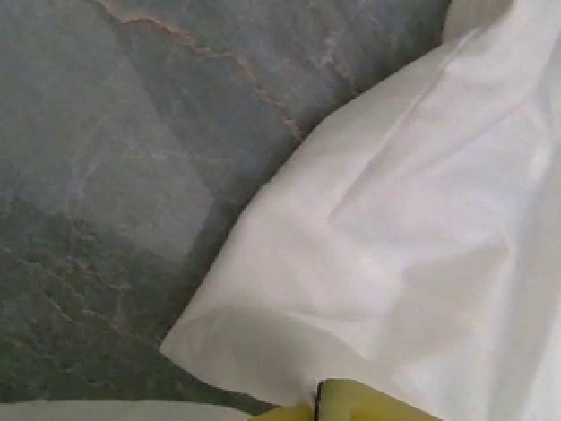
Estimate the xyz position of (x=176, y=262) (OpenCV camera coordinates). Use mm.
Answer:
(-29, 15, 203)

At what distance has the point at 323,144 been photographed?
0.215 metres

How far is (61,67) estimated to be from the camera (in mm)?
176

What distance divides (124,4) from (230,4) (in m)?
0.032

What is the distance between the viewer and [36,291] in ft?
0.595

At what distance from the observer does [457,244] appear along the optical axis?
10.20 inches

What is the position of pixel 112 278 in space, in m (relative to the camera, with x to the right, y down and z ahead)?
(-0.045, 0.018, 0.193)

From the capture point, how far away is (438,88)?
22.7 cm

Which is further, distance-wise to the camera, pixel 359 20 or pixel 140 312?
pixel 359 20

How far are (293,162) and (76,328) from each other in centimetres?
7.8

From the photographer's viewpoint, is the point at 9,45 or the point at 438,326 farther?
the point at 438,326

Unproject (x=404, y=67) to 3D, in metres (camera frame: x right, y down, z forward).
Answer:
(0.041, -0.048, 0.232)

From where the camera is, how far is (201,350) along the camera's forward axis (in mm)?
201

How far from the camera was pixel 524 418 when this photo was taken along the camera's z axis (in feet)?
0.923

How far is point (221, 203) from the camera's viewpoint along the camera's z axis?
0.685ft

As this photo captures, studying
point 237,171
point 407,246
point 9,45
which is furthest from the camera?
point 407,246

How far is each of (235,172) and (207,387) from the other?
0.065 metres

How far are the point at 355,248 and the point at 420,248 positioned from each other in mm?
30

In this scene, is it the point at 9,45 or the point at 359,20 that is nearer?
the point at 9,45

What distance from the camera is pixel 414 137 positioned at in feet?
0.753

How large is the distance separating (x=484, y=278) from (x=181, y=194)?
0.129m

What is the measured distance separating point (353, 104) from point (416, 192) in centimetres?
4.0

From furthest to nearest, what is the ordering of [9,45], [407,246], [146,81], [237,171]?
[407,246] → [237,171] → [146,81] → [9,45]
